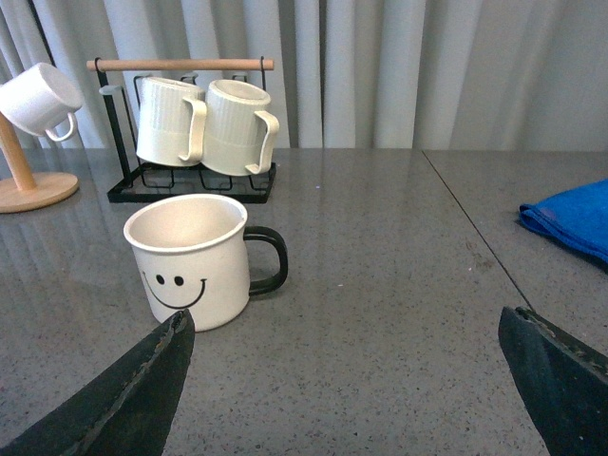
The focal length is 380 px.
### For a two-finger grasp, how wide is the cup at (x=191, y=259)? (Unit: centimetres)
10.6

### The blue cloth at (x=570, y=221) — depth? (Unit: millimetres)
417

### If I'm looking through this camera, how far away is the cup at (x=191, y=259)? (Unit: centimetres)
26.3

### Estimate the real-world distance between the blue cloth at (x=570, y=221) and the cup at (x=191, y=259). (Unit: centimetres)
40.6

